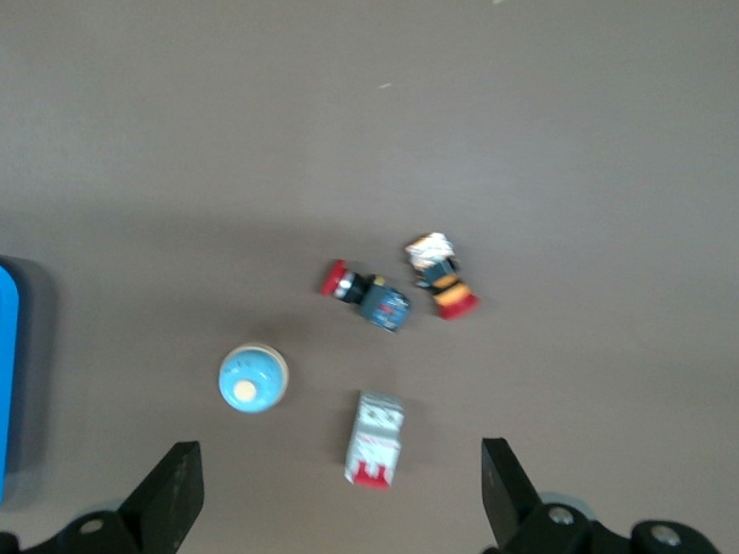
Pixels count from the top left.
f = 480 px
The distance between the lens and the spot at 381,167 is 0.438 m.
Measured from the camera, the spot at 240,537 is 0.491 m away.
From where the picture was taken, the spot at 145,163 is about 0.438 m away.
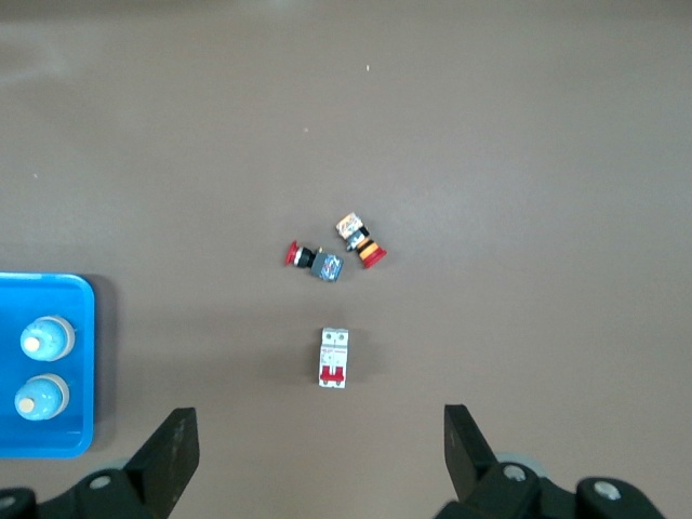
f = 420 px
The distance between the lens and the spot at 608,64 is 0.605 m.
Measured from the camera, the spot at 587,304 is 0.611 m away.
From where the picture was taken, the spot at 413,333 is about 0.613 m away.
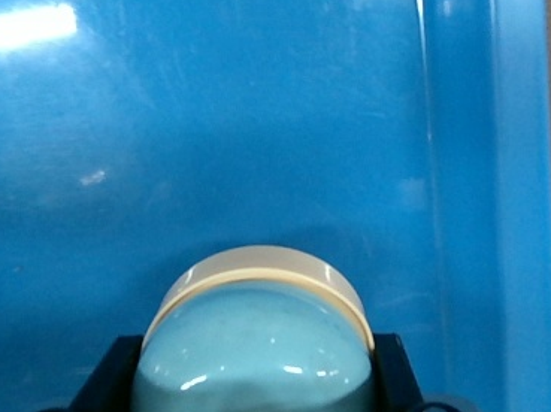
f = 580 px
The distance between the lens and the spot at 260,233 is 0.176 m.
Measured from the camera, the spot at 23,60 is 0.168 m away.
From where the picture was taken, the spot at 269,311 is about 0.130 m away.
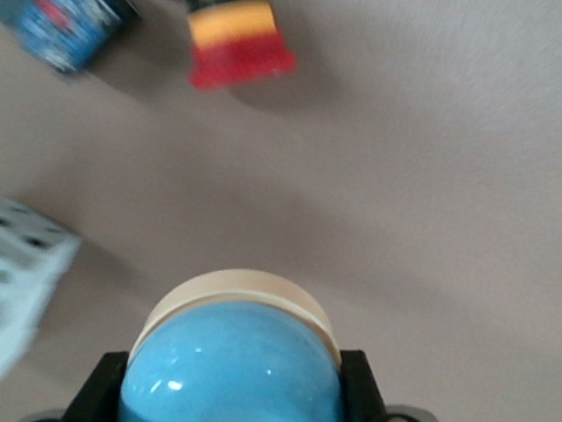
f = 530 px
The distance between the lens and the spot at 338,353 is 0.149 m.
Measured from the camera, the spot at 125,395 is 0.131 m away.
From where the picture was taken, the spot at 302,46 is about 0.199 m away.
